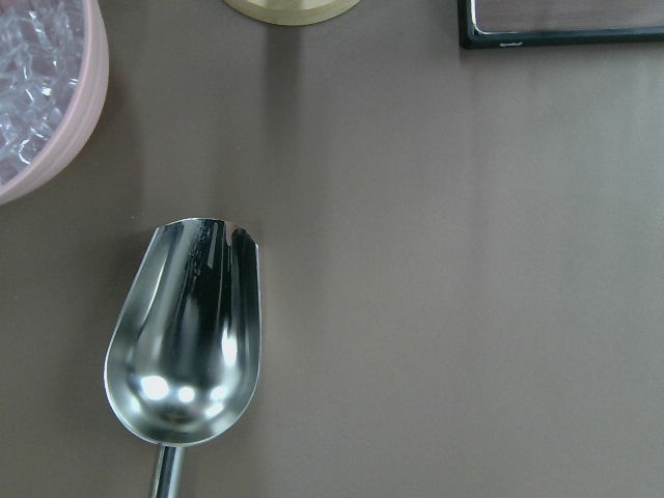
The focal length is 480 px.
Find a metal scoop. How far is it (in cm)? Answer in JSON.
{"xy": [183, 357], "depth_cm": 31.9}
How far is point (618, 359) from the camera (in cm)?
36.0
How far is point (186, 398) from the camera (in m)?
0.319
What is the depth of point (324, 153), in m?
0.348
